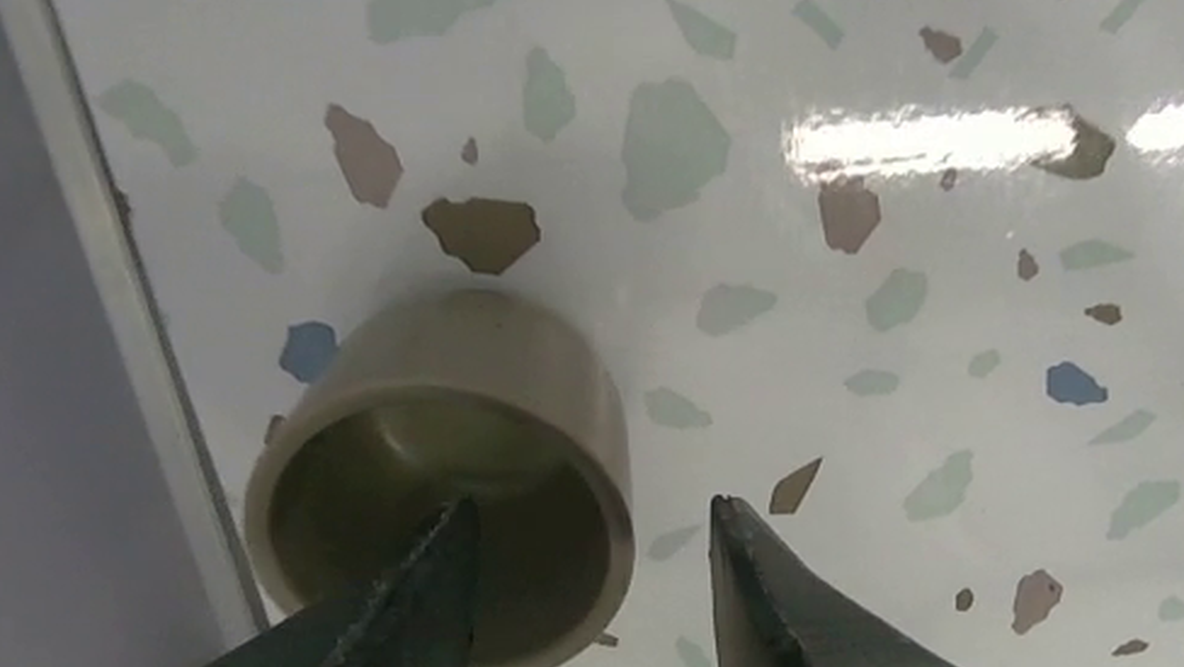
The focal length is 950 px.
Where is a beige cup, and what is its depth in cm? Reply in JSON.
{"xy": [464, 394], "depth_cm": 14.9}
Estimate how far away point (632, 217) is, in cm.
18.8
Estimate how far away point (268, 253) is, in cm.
19.2
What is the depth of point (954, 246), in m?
0.191
